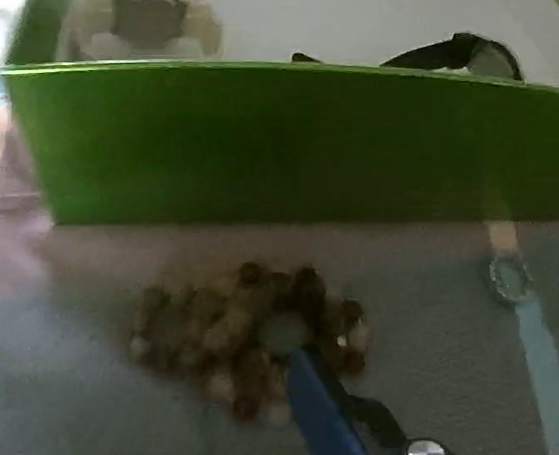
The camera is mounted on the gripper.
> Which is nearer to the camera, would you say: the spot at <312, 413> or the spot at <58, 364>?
Of the spot at <312, 413> and the spot at <58, 364>, nearest the camera position is the spot at <312, 413>.
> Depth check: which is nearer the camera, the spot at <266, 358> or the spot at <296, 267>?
In the depth comparison of the spot at <266, 358> and the spot at <296, 267>, the closer one is the spot at <266, 358>.
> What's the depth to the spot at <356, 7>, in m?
Along the camera's viewing axis, the spot at <356, 7> is 0.274 metres out.
